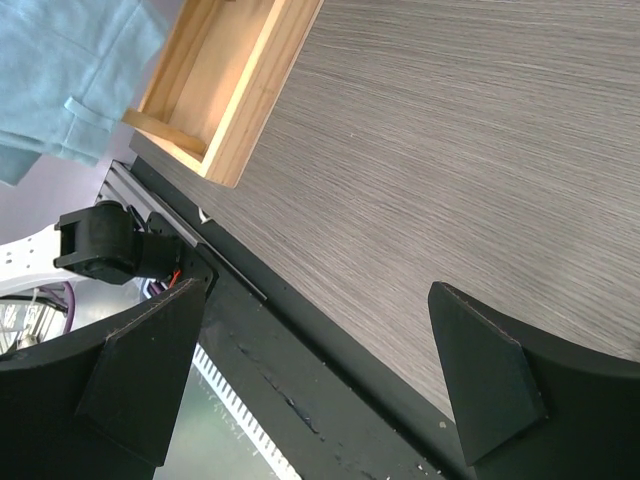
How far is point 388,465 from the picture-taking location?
0.331 m

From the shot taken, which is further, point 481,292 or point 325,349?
point 325,349

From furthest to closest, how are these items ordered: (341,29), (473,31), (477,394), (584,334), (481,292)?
(341,29), (473,31), (481,292), (584,334), (477,394)

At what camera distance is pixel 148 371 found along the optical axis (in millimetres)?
101

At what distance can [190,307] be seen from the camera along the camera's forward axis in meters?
0.132

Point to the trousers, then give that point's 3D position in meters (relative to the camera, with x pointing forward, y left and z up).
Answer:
(70, 70), at (0.377, 0.244, 0.164)

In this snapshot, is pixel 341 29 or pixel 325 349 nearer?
pixel 325 349

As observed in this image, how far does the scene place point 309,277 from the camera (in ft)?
1.370

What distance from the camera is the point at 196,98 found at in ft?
1.967

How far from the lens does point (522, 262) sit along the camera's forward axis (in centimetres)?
29.7

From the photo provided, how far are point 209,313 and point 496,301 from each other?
0.342 m

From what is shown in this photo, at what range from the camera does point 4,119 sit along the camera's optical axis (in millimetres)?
360

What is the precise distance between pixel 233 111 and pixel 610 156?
37.5 cm

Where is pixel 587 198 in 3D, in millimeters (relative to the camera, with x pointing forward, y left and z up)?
(279, -192, 30)

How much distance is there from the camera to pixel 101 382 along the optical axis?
3.16 inches

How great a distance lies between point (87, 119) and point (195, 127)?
199mm

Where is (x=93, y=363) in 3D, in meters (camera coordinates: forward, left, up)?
(0.077, 0.046, -0.025)

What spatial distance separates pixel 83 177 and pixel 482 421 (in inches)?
31.83
